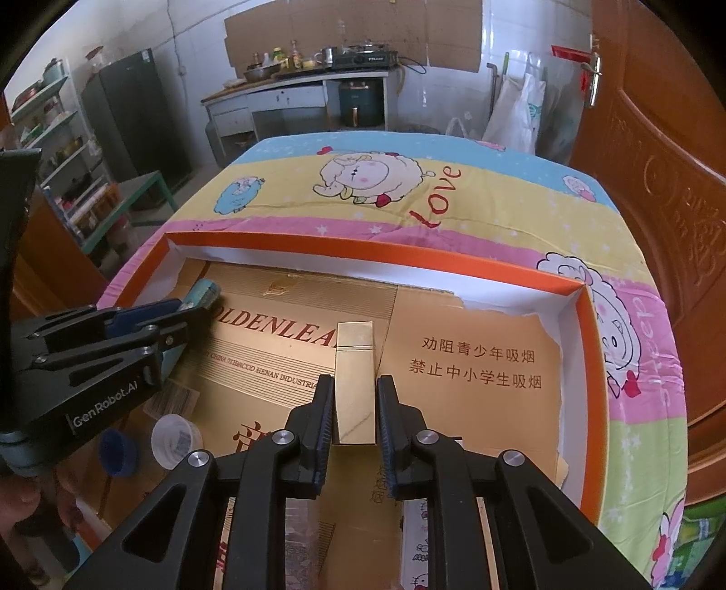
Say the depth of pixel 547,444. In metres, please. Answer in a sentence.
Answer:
Pixel 547,444 appears at a camera distance of 0.10m.
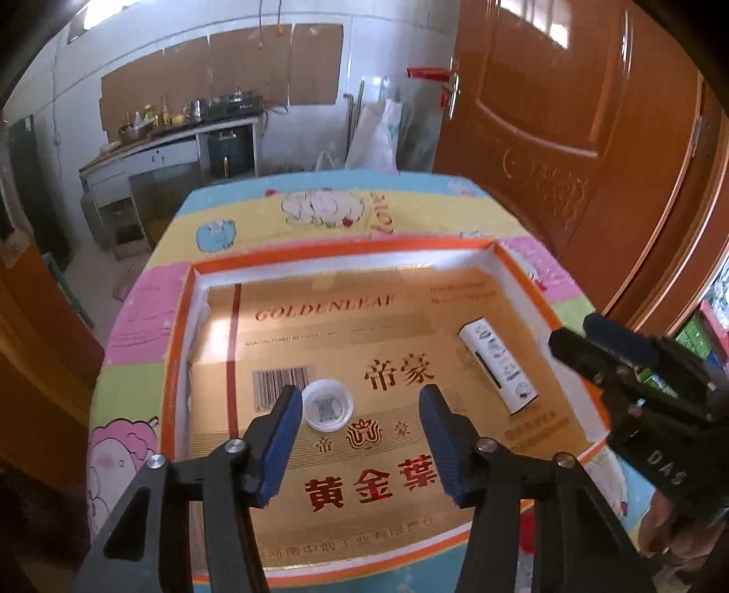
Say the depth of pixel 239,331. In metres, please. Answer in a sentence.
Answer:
Pixel 239,331 appears at a camera distance of 0.20m.
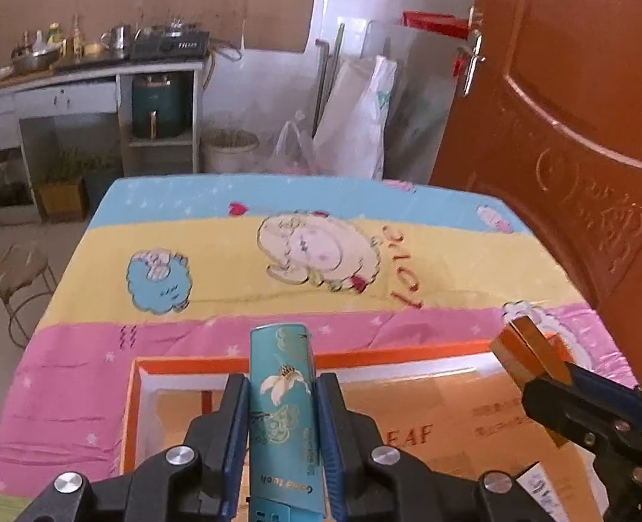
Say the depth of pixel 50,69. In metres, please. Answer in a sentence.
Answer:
Pixel 50,69 appears at a camera distance of 1.08m.
